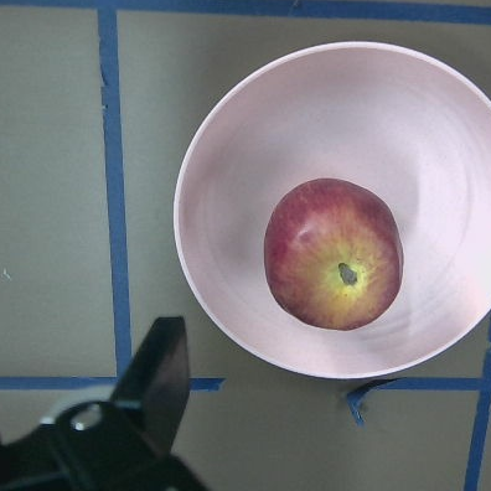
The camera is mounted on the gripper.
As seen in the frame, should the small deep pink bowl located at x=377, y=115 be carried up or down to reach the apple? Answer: down
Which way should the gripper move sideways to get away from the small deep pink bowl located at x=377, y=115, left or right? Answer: left
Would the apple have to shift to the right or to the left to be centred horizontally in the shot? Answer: left
